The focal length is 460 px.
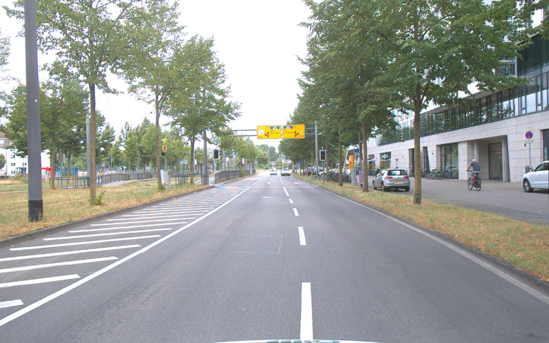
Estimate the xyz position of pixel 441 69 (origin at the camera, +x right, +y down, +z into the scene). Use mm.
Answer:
(5602, -3281, 15922)

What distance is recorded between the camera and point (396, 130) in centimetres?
2623

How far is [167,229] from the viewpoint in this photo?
11593 millimetres

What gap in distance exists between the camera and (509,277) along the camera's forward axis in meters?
6.63

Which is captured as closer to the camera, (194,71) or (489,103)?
(194,71)

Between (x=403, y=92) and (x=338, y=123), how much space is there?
18422 mm

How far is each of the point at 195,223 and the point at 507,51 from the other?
1092 cm

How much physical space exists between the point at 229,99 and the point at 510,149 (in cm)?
2239

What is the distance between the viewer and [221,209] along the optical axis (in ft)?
58.3

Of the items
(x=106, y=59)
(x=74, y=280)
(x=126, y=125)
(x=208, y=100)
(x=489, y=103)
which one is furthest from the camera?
(x=126, y=125)

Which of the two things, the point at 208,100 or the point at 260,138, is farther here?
the point at 260,138

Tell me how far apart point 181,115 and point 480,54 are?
2444cm

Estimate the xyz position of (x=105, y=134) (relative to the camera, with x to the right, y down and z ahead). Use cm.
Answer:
(-2865, -539, 7644)

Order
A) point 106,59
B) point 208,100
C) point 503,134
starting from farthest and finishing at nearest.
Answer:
point 503,134, point 208,100, point 106,59

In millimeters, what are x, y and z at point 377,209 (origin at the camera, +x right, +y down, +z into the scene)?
(3679, 1466, 17180)

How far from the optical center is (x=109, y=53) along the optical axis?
15.3m

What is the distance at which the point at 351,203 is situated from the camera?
67.7ft

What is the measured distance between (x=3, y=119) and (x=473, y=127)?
37.8 meters

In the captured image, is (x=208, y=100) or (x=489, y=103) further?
(x=489, y=103)

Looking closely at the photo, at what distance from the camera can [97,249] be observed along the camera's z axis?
8725mm

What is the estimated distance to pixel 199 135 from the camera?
35127 millimetres

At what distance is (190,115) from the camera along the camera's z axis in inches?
1373

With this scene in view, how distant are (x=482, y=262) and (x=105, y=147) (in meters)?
75.8
